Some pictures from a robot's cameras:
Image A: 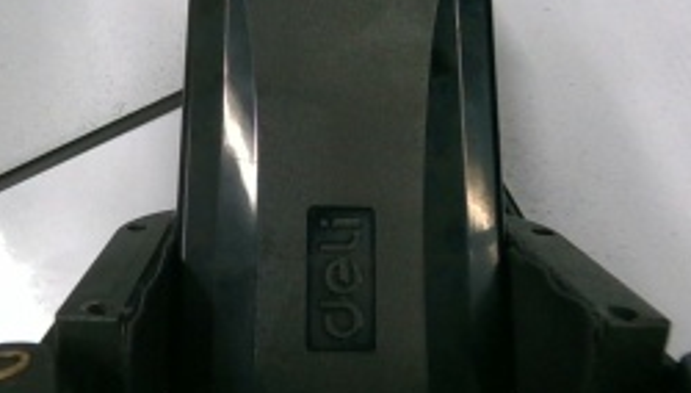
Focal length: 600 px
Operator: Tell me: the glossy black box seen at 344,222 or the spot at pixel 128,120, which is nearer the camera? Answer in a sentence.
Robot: The glossy black box seen at 344,222 is in front.
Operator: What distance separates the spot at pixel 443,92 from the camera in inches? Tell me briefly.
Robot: 3.2 inches from the camera.
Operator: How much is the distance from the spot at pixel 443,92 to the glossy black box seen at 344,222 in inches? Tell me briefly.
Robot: Roughly 0.9 inches in a straight line.
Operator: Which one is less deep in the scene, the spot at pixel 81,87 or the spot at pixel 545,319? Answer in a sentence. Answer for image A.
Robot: The spot at pixel 545,319 sits closer.
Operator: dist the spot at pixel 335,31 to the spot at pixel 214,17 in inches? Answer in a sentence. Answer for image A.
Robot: It's about 0.7 inches.
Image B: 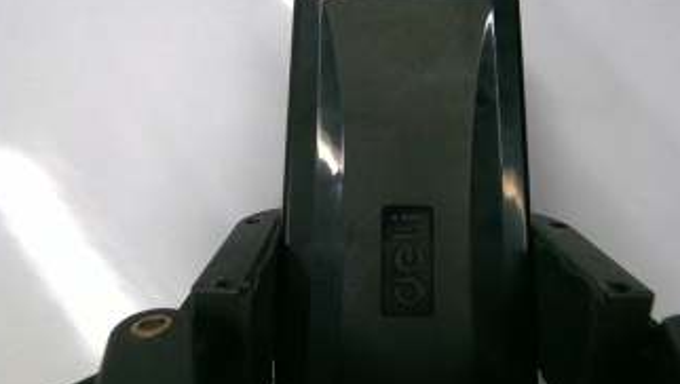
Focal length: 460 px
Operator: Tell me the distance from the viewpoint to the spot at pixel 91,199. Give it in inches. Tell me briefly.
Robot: 4.8 inches or so.
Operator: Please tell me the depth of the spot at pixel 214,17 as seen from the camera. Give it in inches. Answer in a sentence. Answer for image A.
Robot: I'd estimate 3.2 inches.
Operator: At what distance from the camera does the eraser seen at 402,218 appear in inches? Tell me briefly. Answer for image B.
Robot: Maybe 3.0 inches.
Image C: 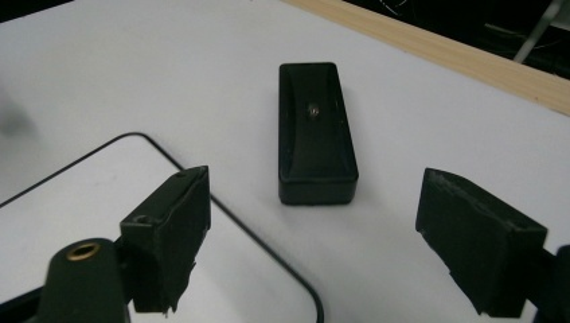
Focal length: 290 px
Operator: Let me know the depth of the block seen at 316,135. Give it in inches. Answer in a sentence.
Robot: The depth is 7.9 inches.
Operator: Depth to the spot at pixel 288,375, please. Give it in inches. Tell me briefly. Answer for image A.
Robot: 2.8 inches, roughly.
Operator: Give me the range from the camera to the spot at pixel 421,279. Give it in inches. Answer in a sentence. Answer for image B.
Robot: I'd estimate 2.9 inches.
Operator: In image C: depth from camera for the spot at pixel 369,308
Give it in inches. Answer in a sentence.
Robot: Its depth is about 6.1 inches.
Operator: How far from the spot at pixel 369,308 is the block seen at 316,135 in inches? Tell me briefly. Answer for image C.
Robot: Around 4.3 inches, point to point.
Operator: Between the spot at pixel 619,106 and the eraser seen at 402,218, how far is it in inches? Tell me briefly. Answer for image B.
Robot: ~3.8 inches
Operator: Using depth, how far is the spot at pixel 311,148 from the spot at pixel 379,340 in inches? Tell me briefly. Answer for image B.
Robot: approx 1.3 inches
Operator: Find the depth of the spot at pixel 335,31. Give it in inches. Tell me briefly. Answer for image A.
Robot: Roughly 3.3 inches.
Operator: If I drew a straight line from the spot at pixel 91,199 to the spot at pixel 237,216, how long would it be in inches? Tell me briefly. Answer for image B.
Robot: Just about 1.5 inches.
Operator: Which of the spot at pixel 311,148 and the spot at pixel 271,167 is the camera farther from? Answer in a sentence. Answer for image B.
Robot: The spot at pixel 271,167 lies farther out.
